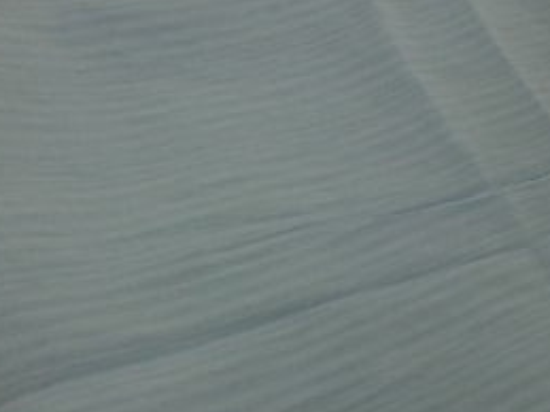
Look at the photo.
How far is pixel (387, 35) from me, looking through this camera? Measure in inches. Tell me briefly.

The depth of pixel (387, 35) is 15.3 inches.

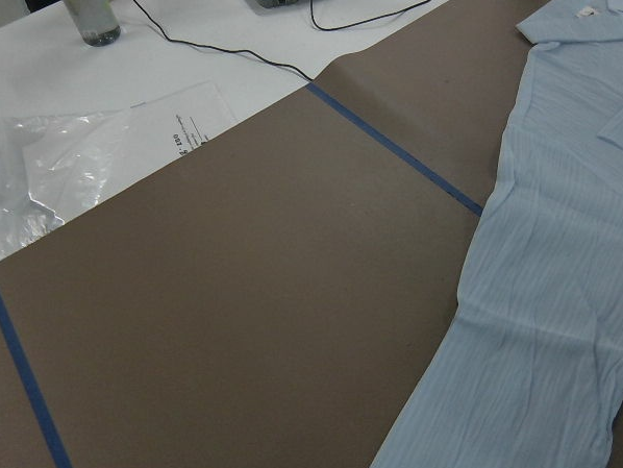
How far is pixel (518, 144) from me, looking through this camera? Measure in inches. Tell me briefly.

The depth of pixel (518, 144) is 19.5 inches.

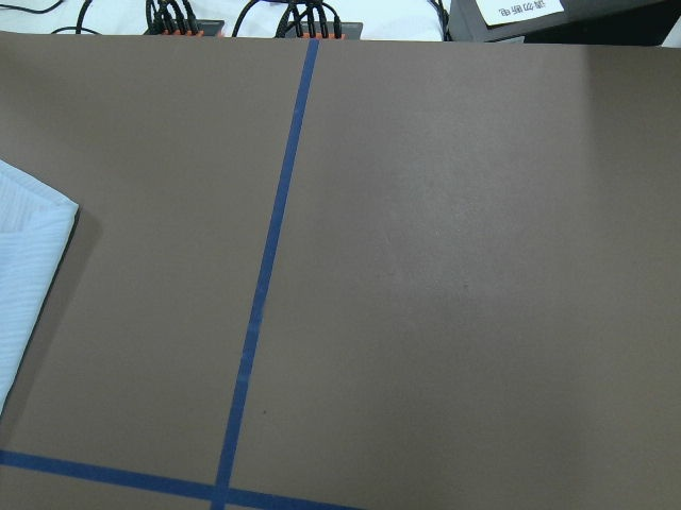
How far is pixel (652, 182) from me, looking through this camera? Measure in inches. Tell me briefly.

The depth of pixel (652, 182) is 15.3 inches.

